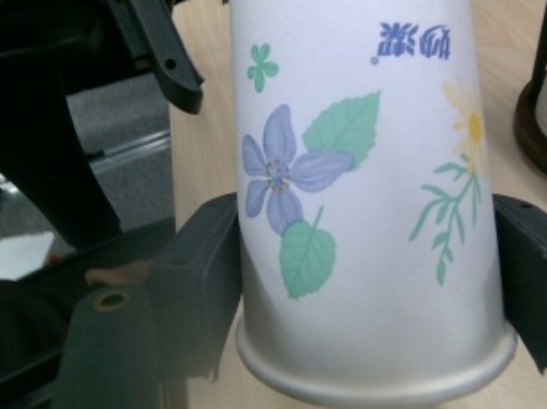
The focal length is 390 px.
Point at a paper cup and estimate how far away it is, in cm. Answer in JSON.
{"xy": [375, 329], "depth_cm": 5.8}
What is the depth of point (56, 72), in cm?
30.8
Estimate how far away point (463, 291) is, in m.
0.061
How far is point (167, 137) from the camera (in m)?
1.341
